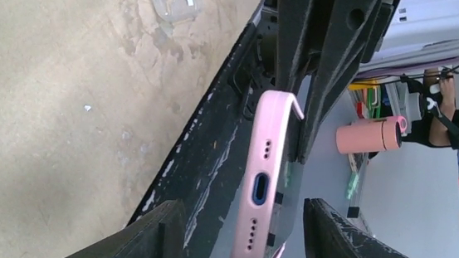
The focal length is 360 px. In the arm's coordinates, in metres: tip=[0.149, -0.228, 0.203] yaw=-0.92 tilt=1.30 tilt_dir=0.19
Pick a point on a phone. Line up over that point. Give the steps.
Phone: pixel (272, 173)
Spot straight below the gripper: (15, 211)
Offset right in the image ≈ -0.019 m, after correcting for the viewing angle (in raw pixels, the point is right of the landing spot)
Offset up in the image ≈ 0.010 m
Image right, in the arm's axes = (cos(yaw), sin(yaw)) = (cos(-0.92), sin(-0.92)) = (0.606, -0.796)
Image up, in the arm's axes = (-sin(yaw), cos(yaw)) = (0.796, 0.606)
Move = offset right × image right + offset up × image up = -0.019 × (0.606, -0.796) + 0.010 × (0.796, 0.606) = (-0.004, 0.021) m
New position = tip + move = (0.149, -0.228) + (-0.004, 0.021) = (0.145, -0.207) m
Length of the move = √((-0.004)² + 0.021²) = 0.021 m
Lined up already (within 0.02 m)? 0.021 ≥ 0.02, so no
